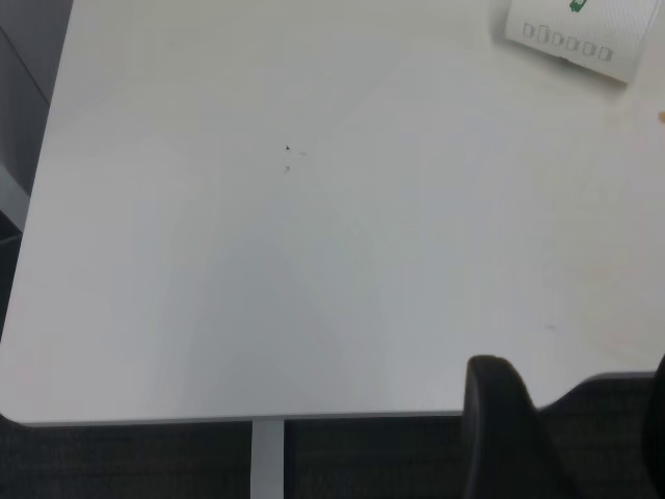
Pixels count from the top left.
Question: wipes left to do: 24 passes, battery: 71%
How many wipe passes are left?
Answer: 24 passes

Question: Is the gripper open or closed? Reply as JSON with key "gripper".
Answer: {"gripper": "open"}

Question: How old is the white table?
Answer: Can't tell from a photo.

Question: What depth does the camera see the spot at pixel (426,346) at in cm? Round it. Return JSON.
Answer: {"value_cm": 48}

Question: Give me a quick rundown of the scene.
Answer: A mostly bare white tabletop with a few small dark marks on it, seen from above. A white object with a green mark and a row of small outlined shapes is cut off at the top right. Black gripper parts show at the bottom right, with a dark ribbed surface below the table edge.

